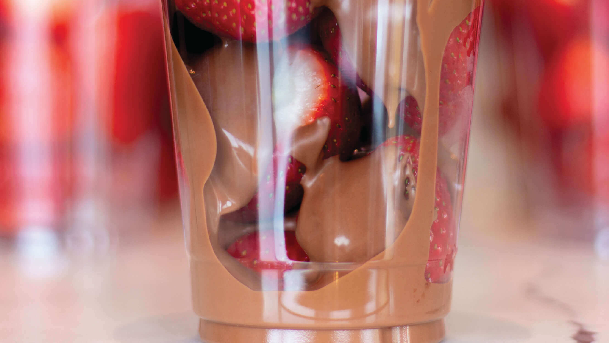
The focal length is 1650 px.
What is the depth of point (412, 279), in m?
0.390
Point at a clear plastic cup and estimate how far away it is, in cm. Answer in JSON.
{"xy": [319, 71], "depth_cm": 38.1}
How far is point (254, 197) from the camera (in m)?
0.385
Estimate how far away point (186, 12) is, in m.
0.395
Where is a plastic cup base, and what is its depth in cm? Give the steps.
Location: (322, 339)
Edges: (202, 339), (443, 337)
Apparent size = sqrt((443 - 202)**2 + (339 - 337)**2) = 241 px
Real size ~ 5.8 cm
Distance = focal length * real size / apparent size = 1650 * 5.8 / 241 = 39.7 cm
